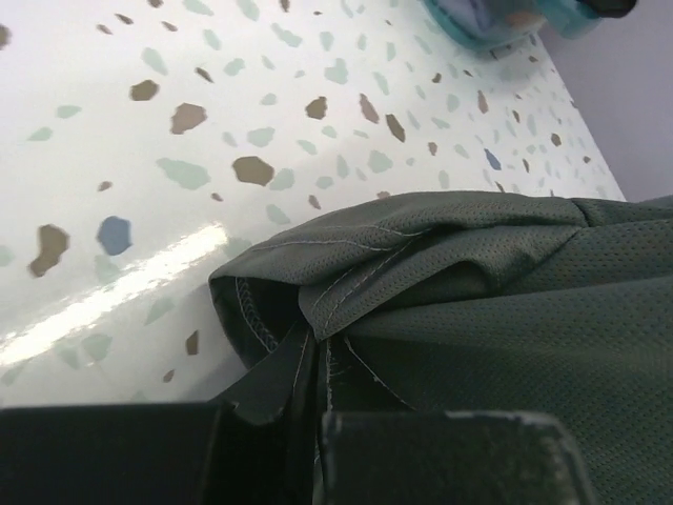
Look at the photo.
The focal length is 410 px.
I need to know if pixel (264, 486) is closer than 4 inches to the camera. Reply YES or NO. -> YES
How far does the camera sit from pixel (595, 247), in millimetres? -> 109 millimetres
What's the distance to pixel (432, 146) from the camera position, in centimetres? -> 28.9 centimetres
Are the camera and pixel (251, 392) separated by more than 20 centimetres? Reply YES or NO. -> NO
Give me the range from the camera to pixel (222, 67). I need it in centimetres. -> 20.7 centimetres
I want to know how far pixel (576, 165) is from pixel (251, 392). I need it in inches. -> 17.4 inches
